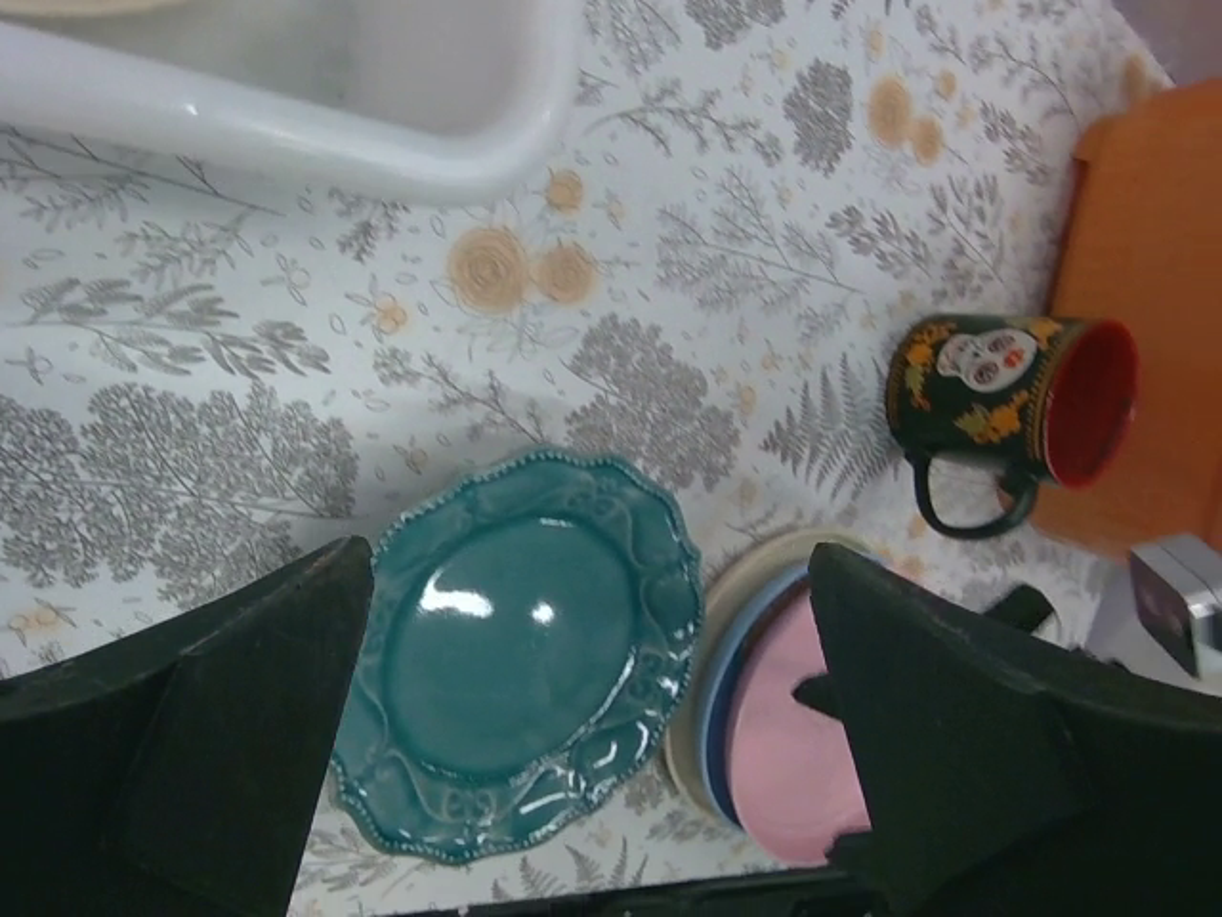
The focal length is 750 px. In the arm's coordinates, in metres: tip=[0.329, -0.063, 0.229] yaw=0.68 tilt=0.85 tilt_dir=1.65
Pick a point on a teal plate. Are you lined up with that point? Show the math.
Teal plate: at (524, 667)
Spot straight below the gripper: (331, 420)
Offset right in the image: about 0.074 m
Offset up in the image: about -0.123 m
Image right, in the arm's axes = (cos(yaw), sin(yaw)) = (cos(0.68), sin(0.68)) = (0.778, 0.629)
Image up, in the arm's axes = (-sin(yaw), cos(yaw)) = (-0.629, 0.778)
Move = offset right * image right + offset up * image up = 0.074 * (0.778, 0.629) + (-0.123) * (-0.629, 0.778) = (0.135, -0.049) m
Target = tip + move = (0.329, -0.063) + (0.135, -0.049) = (0.464, -0.112) m
Distance to move = sqrt(0.135^2 + (-0.049)^2) = 0.144 m
Lined up (within 0.02 m)? 0.144 >= 0.02, so no
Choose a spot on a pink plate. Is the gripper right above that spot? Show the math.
Pink plate: at (795, 788)
Spot straight below the gripper: (331, 420)
Offset right in the image: about 0.269 m
Offset up in the image: about -0.261 m
Image right, in the arm's axes = (cos(yaw), sin(yaw)) = (cos(0.68), sin(0.68)) = (0.778, 0.629)
Image up, in the arm's axes = (-sin(yaw), cos(yaw)) = (-0.629, 0.778)
Move = offset right * image right + offset up * image up = 0.269 * (0.778, 0.629) + (-0.261) * (-0.629, 0.778) = (0.373, -0.034) m
Target = tip + move = (0.329, -0.063) + (0.373, -0.034) = (0.702, -0.097) m
Distance to move = sqrt(0.373^2 + (-0.034)^2) = 0.375 m
Lined up (within 0.02 m)? 0.375 >= 0.02, so no
